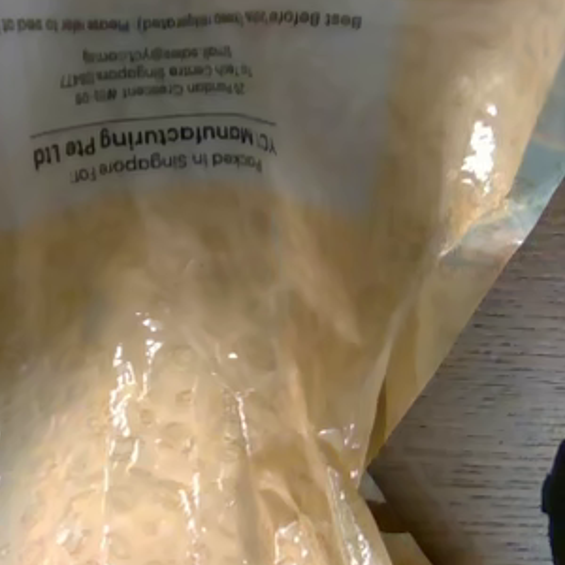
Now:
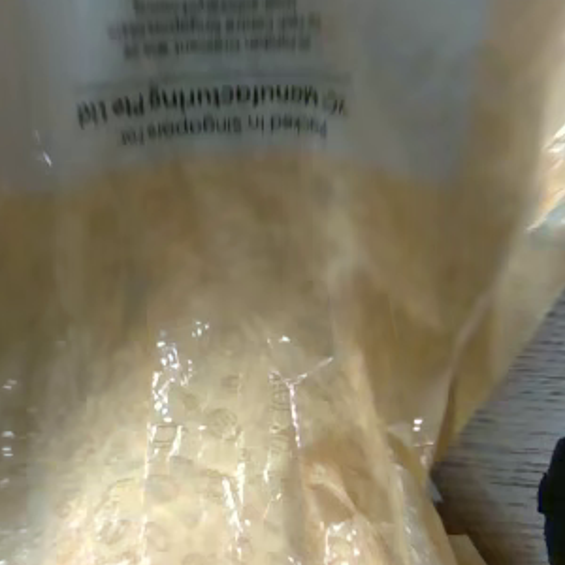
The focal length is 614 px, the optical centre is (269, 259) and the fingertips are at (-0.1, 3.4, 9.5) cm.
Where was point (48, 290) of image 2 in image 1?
[10, 318]
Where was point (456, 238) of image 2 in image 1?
[373, 261]
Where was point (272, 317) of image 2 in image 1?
[219, 335]
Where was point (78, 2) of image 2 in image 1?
[31, 56]
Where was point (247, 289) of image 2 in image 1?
[196, 310]
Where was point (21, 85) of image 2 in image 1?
out of view
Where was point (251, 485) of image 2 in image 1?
[206, 494]
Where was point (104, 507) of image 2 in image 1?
[67, 519]
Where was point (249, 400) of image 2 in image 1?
[202, 413]
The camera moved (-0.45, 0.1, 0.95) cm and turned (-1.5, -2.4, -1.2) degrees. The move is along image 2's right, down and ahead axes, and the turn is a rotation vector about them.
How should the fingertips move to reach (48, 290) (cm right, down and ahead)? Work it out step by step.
In image 1: (10, 318)
Lens distortion: small
Without the rotation = (10, 318) rotated by (1.5, 2.4, 1.2) degrees = (39, 296)
Disparity in x = 39 - 48 = -9 px, too small to triangulate
Estimated depth: about 9.3 cm
Right of the camera = (x - centre x) * depth / focal length = (48 - 269) * 9.3 / 614 = -3.3 cm
Down from the camera = (y - centre y) * depth / focal length = (290 - 259) * 9.3 / 614 = 0.5 cm
From the fingertips = (right, down, depth) - fingertips = (-3.3, 0.5, 9.3) - (-0.1, 3.4, 9.5) = (-3.2, -2.9, -0.2) cm
Is that point where the fingertips would close? no
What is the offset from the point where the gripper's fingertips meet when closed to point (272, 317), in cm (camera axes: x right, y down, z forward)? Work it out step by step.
In image 1: (219, 335)
Lens distortion: small
Without the rotation = (219, 335) rotated by (1.5, 2.4, 1.2) degrees = (244, 318)
Disparity in x = 244 - 272 = -28 px
Pixels from centre = 244 - 269 = -25 px
Depth = (focal length * move right - pixels from centre * move ahead) / disparity = (614 * (-0.45) - (-25) * 0.95) / (-28) = (-276.3 - (-23.75)) / (-28) = -252.55 / (-28) = 9.0 cm
Right of the camera = (x - centre x) * depth / focal length = (272 - 269) * 9.0 / 614 = 0.0 cm
Down from the camera = (y - centre y) * depth / focal length = (317 - 259) * 9.0 / 614 = 0.9 cm
From the fingertips = (right, down, depth) - fingertips = (0.0, 0.9, 9.0) - (-0.1, 3.4, 9.5) = (0.1, -2.5, -0.5) cm
Is that point where the fingertips would close? no
